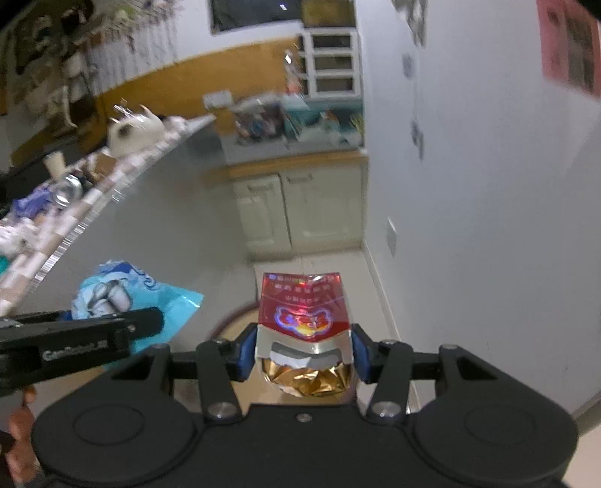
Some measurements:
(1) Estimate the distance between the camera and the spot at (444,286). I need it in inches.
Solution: about 21.4 in
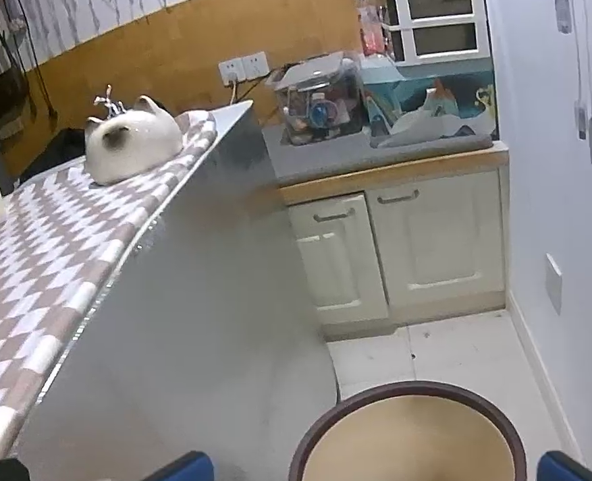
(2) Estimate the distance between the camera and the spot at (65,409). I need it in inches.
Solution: about 13.4 in
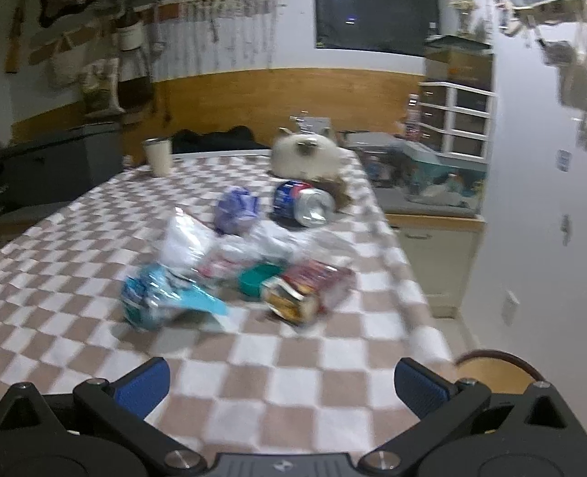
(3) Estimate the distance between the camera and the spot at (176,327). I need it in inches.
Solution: about 12.3 in
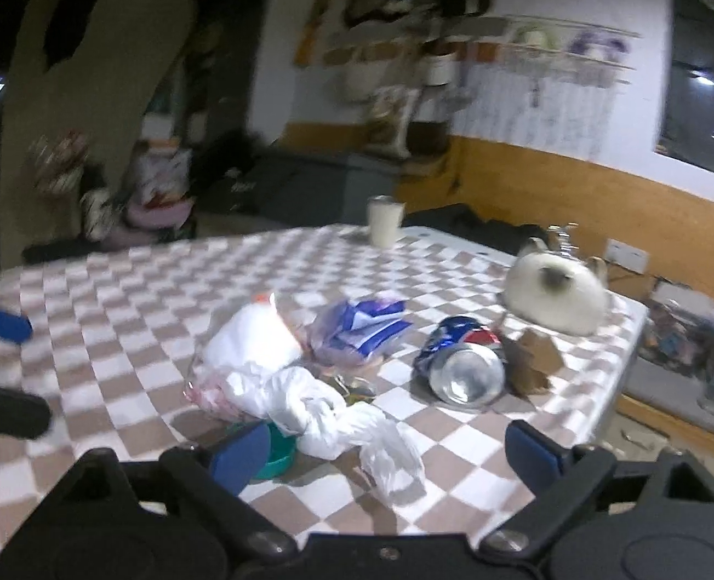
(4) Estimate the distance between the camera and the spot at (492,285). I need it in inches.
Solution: about 28.6 in
